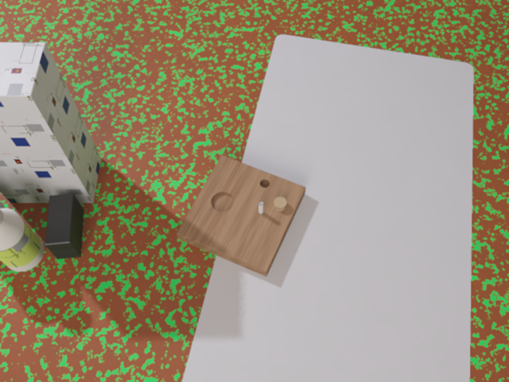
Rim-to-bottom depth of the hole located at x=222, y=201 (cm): 0.5
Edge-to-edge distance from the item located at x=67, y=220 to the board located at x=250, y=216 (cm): 12.5
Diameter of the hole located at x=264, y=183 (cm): 1.3
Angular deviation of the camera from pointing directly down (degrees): 29
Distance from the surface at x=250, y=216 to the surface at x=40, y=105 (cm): 28.4
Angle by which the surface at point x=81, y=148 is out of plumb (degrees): 0
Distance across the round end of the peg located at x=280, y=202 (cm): 1.6
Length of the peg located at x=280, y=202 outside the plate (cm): 0.9
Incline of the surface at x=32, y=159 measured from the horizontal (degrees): 90
